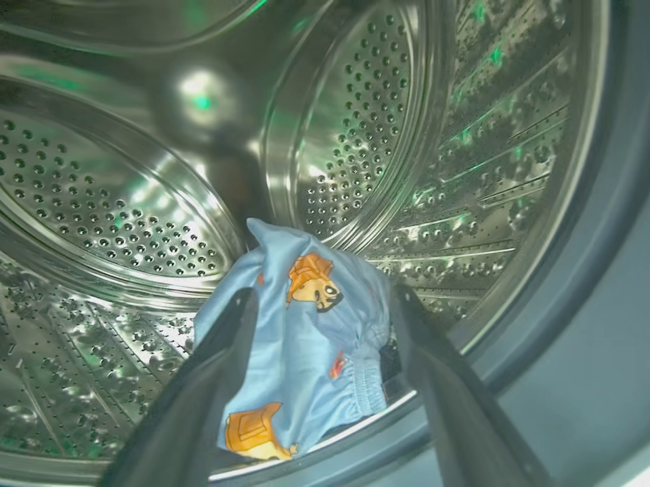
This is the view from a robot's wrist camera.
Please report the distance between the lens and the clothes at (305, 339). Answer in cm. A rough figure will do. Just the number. 19
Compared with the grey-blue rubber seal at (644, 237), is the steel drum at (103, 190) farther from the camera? Yep
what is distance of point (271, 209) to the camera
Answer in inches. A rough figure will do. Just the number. 16
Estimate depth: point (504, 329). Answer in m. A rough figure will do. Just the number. 0.16
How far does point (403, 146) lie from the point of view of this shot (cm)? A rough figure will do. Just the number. 43
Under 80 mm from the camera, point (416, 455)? Nope
